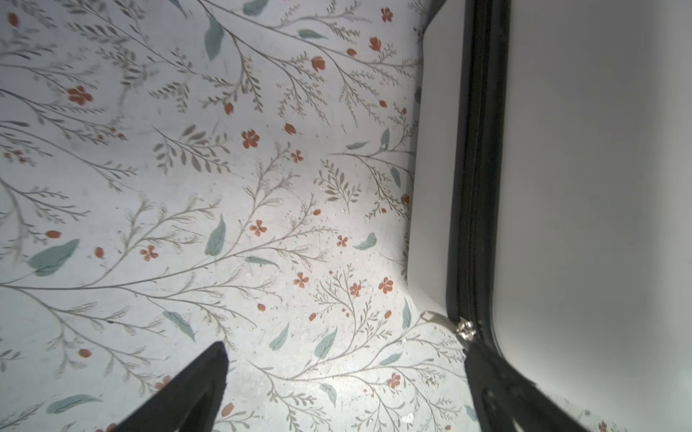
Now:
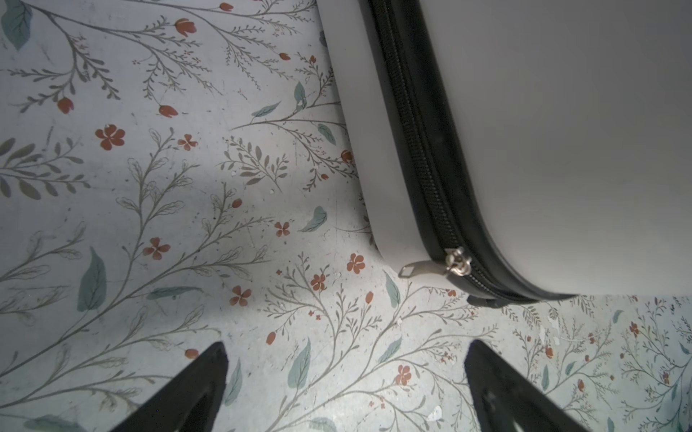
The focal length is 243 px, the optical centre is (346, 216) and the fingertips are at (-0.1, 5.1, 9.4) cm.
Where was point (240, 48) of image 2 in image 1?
[352, 89]
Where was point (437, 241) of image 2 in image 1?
[457, 308]
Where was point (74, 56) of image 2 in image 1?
[242, 73]
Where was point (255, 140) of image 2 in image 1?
[342, 168]
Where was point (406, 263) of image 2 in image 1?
[428, 309]
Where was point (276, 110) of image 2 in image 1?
[364, 147]
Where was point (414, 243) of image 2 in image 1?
[439, 299]
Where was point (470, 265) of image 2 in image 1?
[473, 336]
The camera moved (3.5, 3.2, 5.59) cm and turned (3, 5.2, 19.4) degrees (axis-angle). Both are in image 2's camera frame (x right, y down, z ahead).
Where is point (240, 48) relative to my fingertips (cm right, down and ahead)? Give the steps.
Same point in image 1: (352, 89)
Lens distortion: small
With the camera's turn undone = (352, 89) rotated by (-3, -5.2, -19.4) degrees = (291, 112)
Shift in y = 112 − 48 = 64 px
Pixels from centre = 112 − 216 = -104 px
Depth = (focal length × move down − pixels from centre × move ahead) / shift = (243 × 3.2 − (-104) × 5.59) / 64 = (777.6 − (-581.36)) / 64 = 1358.96 / 64 = 21.2 cm
Right of the camera ≈ -9.2 cm
Down from the camera ≈ -13.8 cm
Offset = (right, down, depth) − fingertips = (-9.2, -13.8, 21.2) − (-0.1, 5.1, 9.4) = (-9.1, -18.9, 11.8) cm
Is that point where the fingertips would close? no
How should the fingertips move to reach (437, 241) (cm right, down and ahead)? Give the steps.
Same point in image 1: (457, 308)
Lens distortion: small, but non-square pixels can throw off triangulation
Depth by eye ≈ 12.3 cm
Right of the camera = (x − centre x) × depth / focal length = (437 − 346) × 12.3 / 243 = 4.6 cm
Down from the camera = (y − centre y) × depth / focal length = (241 − 216) × 12.3 / 243 = 1.3 cm
Offset = (right, down, depth) − fingertips = (4.6, 1.3, 12.3) − (-0.1, 5.1, 9.4) = (4.7, -3.8, 2.9) cm
Is that point where the fingertips would close? no
